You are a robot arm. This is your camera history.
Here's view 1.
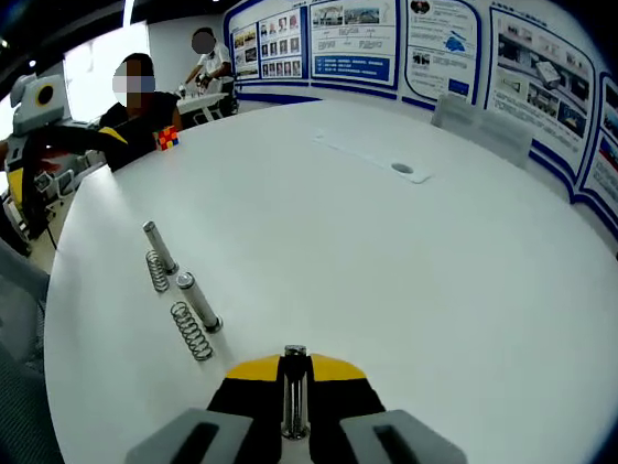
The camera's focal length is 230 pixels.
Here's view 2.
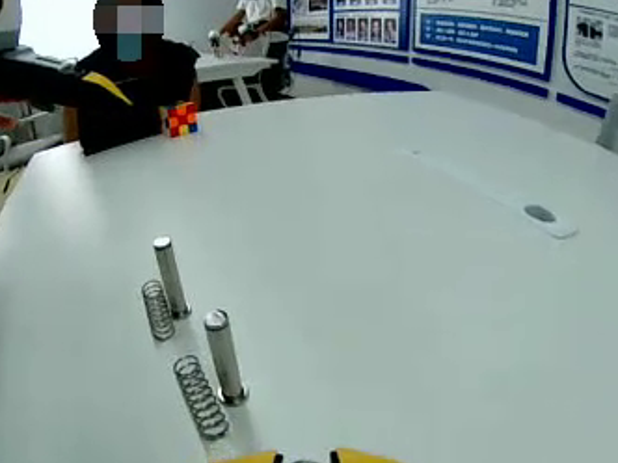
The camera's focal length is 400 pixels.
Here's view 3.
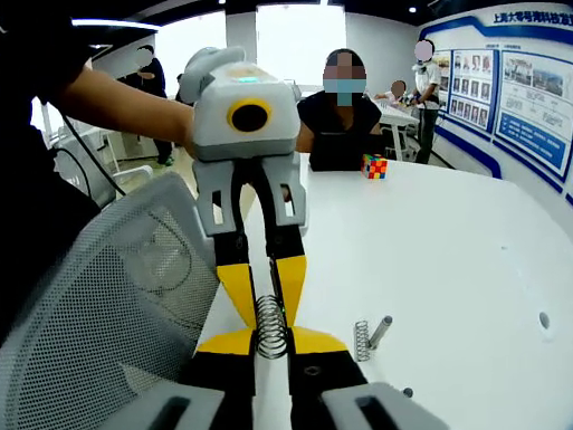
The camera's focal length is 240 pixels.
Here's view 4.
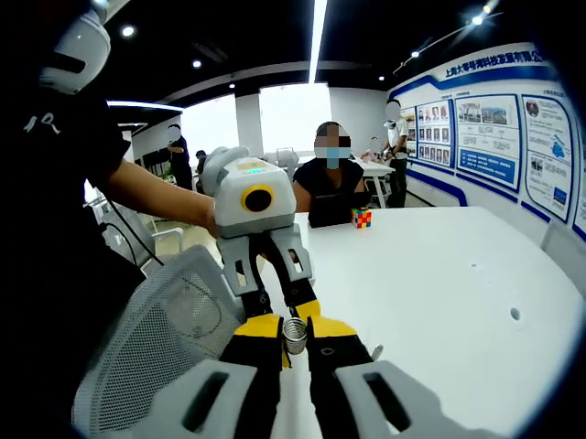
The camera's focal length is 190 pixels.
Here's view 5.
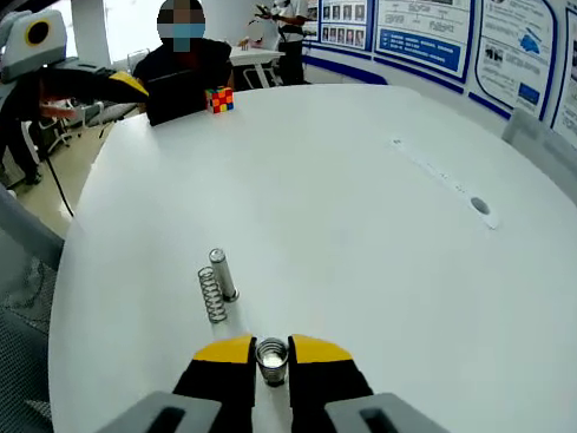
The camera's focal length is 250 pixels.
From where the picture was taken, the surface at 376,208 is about thirty centimetres away.
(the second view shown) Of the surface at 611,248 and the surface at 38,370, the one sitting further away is the surface at 611,248.
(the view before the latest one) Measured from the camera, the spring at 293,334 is eleven centimetres away.
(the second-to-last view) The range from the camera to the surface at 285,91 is three hundred eighty-four centimetres.
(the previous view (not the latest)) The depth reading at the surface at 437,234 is fifty-five centimetres.
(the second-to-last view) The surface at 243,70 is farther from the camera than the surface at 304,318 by two hundred seventy-three centimetres.
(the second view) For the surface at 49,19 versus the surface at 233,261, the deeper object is the surface at 49,19.
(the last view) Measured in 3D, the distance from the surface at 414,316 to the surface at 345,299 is seven centimetres.
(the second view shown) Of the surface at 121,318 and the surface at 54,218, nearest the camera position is the surface at 121,318.
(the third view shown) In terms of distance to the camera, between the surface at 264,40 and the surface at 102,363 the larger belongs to the surface at 264,40.
